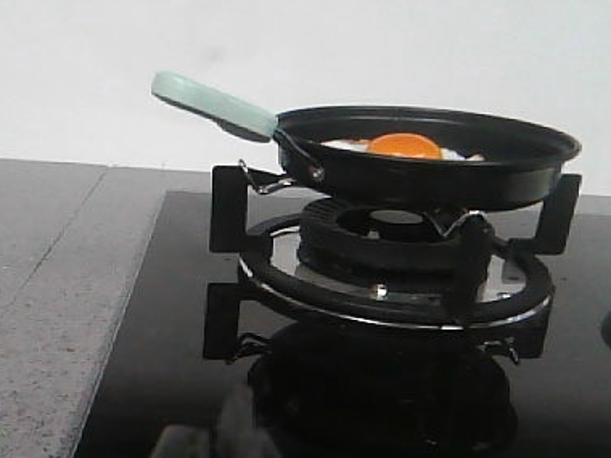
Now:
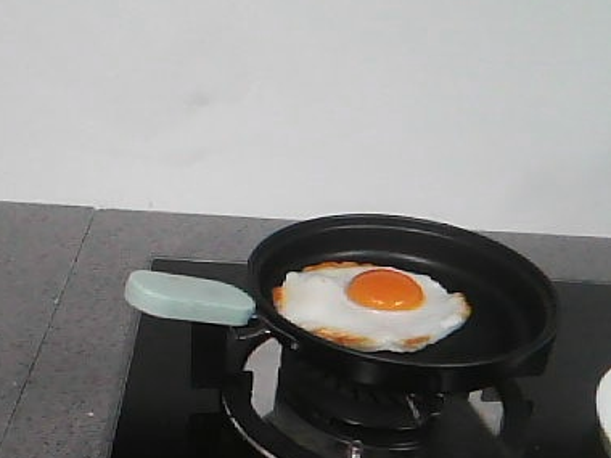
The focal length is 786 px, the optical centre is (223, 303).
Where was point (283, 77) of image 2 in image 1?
[293, 30]
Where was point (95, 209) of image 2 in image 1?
[108, 167]
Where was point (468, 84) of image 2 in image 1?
[471, 36]
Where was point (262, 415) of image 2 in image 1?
[284, 271]
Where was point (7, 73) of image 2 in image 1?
[28, 27]
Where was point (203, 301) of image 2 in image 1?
[228, 99]
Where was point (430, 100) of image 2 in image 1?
[434, 53]
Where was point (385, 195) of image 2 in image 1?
hidden
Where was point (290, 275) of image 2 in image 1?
hidden
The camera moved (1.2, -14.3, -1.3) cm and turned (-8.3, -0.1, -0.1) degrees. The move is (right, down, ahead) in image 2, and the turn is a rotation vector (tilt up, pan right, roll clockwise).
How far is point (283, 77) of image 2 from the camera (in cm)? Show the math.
In image 1: (293, 30)
Lens distortion: small
Without the rotation = (293, 30) rotated by (8.3, 0.1, 0.1) degrees = (300, -105)
Shift in y = -105 - 77 = -182 px
Pixels from centre = -105 - 303 = -408 px
Depth = (focal length · move down - pixels from centre · move ahead) / shift = (786 · (-14.3) - (-408) · (-1.3)) / (-182) = (-11239.8 - 530.4) / (-182) = -11770.2 / (-182) = 64.7 cm
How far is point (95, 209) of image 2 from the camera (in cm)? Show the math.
In image 1: (108, 167)
Lens distortion: small
Without the rotation = (108, 167) rotated by (8.3, 0.1, 0.1) degrees = (106, 46)
Shift in y = 46 - 209 = -163 px
Pixels from centre = 46 - 303 = -257 px
Depth = (focal length · move down - pixels from centre · move ahead) / shift = (786 · (-14.3) - (-257) · (-1.3)) / (-163) = (-11239.8 - 334.1) / (-163) = -11573.9 / (-163) = 71.0 cm
